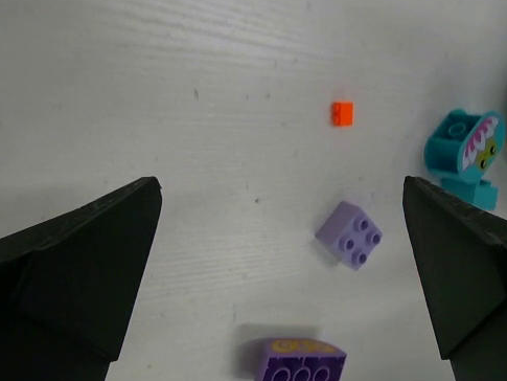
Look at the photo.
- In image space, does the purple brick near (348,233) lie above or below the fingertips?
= below
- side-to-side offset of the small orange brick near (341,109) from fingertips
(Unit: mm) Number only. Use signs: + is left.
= -36
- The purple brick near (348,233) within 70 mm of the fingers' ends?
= no
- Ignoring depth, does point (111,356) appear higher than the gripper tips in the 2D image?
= no
